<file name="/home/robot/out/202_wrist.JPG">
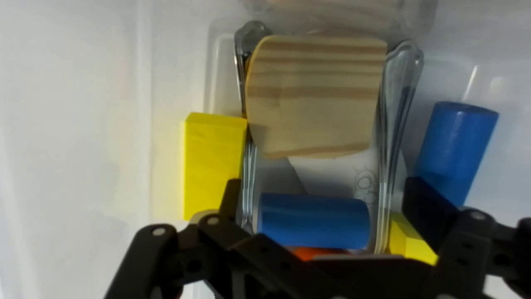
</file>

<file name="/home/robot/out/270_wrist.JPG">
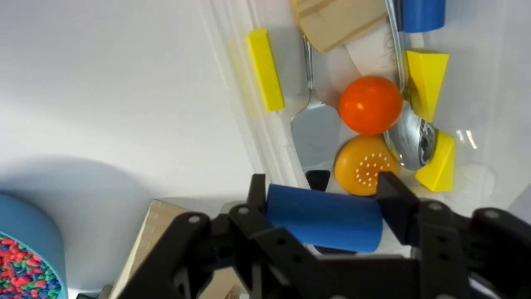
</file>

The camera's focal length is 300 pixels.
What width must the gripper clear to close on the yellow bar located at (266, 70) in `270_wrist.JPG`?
About 1.7 centimeters
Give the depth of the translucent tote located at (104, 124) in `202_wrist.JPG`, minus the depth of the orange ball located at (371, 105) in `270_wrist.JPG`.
-9.9 centimeters
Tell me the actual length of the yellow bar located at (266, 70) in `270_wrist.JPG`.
About 6.9 centimeters
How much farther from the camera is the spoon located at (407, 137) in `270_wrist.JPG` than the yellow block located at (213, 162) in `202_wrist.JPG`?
14.4 centimeters
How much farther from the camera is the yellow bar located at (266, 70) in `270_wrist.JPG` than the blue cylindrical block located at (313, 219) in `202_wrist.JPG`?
8.9 centimeters
